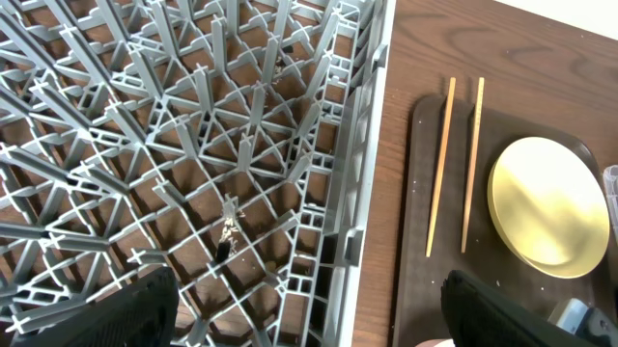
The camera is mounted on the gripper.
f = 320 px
[request] Does the plate measure wider than 90 mm across? Reply YES or NO.
[reply] YES
[request] The plate is how far from the camera? Answer in millimeters. Number only.
[reply] 429
